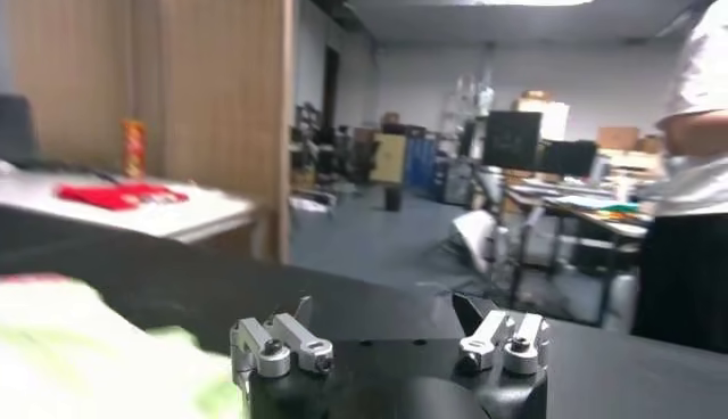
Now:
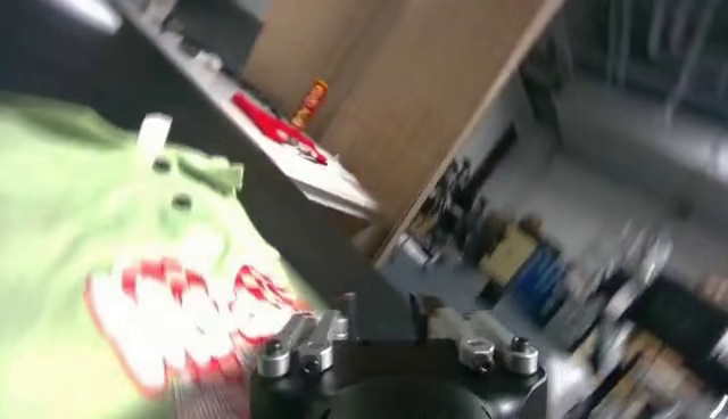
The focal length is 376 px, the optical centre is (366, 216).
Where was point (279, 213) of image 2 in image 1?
[164, 271]
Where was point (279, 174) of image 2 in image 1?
[150, 239]
